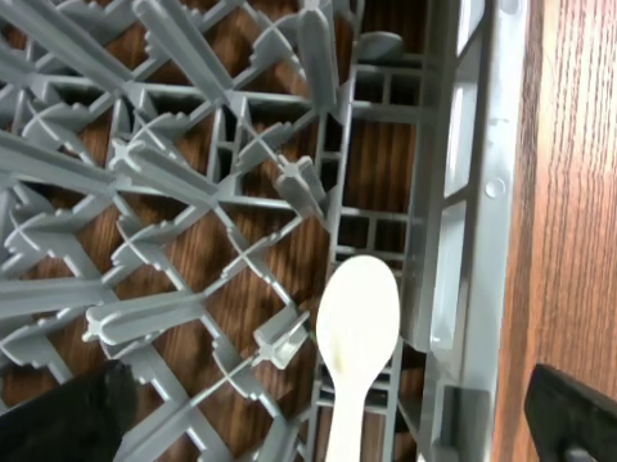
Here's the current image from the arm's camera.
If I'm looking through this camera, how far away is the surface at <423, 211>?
17.2 cm
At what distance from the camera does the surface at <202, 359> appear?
21.5 cm
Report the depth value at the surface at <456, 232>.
14.5 cm
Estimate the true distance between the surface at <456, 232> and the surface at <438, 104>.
5.8 cm
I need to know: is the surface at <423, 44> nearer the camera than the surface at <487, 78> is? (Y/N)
N
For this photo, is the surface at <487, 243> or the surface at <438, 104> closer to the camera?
The surface at <487, 243>
